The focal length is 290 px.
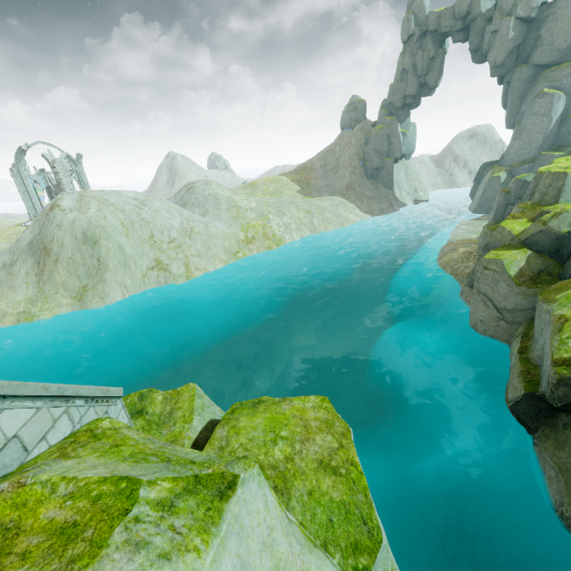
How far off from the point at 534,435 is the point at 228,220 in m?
32.7

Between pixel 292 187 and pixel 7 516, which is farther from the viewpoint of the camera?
pixel 292 187

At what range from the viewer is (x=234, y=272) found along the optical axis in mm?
30031

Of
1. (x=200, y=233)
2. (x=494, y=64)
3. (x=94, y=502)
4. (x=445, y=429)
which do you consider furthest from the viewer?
(x=494, y=64)

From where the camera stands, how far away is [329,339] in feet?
96.0

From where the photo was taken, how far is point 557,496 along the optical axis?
8.02 meters

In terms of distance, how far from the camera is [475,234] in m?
30.9

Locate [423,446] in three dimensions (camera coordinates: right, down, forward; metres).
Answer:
(6.28, 7.34, 13.01)

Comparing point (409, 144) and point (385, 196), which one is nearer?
point (385, 196)

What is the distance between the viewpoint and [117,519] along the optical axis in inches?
108

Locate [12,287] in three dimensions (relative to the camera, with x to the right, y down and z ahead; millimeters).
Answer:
(-23077, 189, 24172)

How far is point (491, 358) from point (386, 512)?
383 inches

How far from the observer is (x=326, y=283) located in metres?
33.8

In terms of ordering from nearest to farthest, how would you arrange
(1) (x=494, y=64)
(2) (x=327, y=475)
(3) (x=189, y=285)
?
(2) (x=327, y=475), (3) (x=189, y=285), (1) (x=494, y=64)

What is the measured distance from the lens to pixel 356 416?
17031mm

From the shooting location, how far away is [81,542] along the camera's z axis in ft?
8.30

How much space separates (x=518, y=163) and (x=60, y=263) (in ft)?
177

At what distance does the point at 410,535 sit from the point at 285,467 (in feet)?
26.3

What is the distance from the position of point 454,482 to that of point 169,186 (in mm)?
81442

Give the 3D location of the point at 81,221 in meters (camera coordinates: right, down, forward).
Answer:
(-17.20, -5.38, 24.09)

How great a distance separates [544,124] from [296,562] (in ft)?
168

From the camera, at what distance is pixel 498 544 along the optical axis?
29.3 ft

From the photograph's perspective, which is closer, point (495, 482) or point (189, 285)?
point (495, 482)
